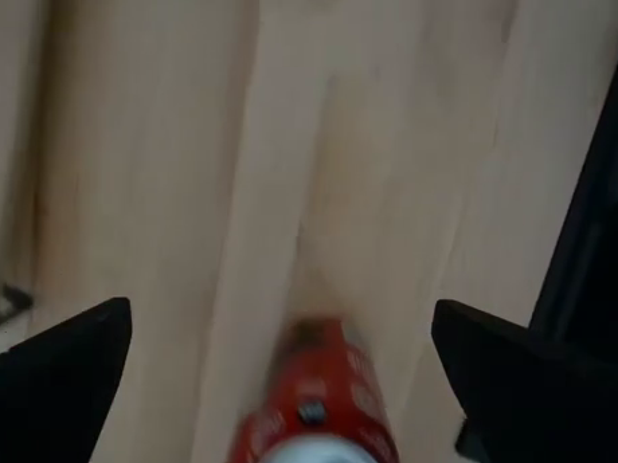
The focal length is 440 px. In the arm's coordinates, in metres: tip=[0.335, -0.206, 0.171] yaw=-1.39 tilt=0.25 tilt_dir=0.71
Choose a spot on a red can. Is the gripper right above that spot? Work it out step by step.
Red can: pixel (324, 416)
Where the gripper would land: (298, 240)
Offset right in the image ≈ 0.014 m
Offset up in the image ≈ -0.063 m
Image right, in the arm's axes = (cos(yaw), sin(yaw)) = (cos(-1.39), sin(-1.39)) = (0.180, -0.984)
Image up, in the arm's axes = (-sin(yaw), cos(yaw)) = (0.984, 0.180)
Move = offset right × image right + offset up × image up = 0.014 × (0.180, -0.984) + (-0.063) × (0.984, 0.180) = (-0.059, -0.025) m
Goal = tip + move = (0.335, -0.206) + (-0.059, -0.025) = (0.276, -0.231) m
Distance to move = √((-0.059)² + (-0.025)²) = 0.064 m
Lined up (within 0.02 m)? 0.064 ≥ 0.02, so no
